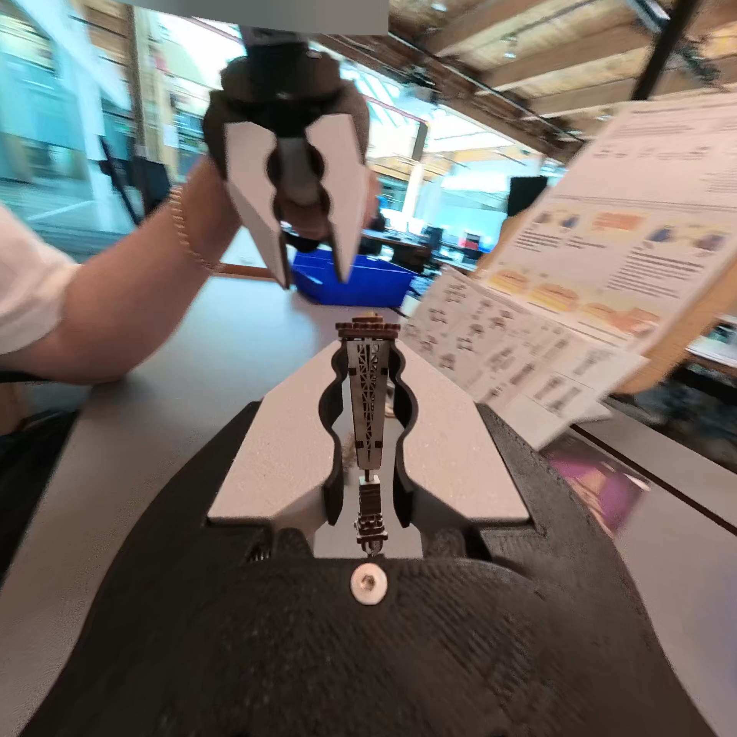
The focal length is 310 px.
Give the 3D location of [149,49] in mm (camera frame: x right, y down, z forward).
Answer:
(-2934, -4279, 4150)

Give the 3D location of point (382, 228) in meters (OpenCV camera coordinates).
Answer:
(0.208, -2.025, 4.464)

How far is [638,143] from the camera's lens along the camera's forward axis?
0.485 meters

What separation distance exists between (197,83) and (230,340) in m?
6.431

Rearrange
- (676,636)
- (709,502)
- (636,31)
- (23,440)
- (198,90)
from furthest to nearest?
1. (198,90)
2. (636,31)
3. (709,502)
4. (23,440)
5. (676,636)

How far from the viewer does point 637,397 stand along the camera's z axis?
7.745 feet

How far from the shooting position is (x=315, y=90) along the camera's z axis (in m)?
0.176

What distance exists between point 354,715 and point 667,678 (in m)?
0.044

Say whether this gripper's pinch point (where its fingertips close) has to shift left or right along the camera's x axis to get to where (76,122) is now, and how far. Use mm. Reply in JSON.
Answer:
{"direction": "left", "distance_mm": 3996}

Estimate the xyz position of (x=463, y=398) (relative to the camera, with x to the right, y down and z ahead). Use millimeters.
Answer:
(29, 9, 95)

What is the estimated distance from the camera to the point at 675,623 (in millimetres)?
224

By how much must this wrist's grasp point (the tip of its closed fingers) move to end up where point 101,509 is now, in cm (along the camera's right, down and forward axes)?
(-18.4, 11.1, 6.0)

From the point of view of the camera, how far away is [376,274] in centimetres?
78.9

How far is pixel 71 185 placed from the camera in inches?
175.10

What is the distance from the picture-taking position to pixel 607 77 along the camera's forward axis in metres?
4.513

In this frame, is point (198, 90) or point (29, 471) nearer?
point (29, 471)

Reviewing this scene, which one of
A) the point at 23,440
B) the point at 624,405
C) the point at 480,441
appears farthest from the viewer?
the point at 624,405

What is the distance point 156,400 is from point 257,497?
12.75 inches

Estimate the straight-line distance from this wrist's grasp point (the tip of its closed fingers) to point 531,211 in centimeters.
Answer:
56.7

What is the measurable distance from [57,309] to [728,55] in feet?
21.278

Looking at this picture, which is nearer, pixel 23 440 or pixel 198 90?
pixel 23 440

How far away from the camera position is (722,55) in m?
3.530

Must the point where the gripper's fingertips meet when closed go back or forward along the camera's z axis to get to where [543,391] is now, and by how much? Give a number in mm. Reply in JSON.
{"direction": "forward", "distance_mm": 241}

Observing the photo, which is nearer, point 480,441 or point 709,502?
point 480,441

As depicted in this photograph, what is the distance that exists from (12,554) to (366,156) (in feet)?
1.170

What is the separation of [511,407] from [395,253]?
11.986 ft

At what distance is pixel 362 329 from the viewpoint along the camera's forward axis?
0.130 metres
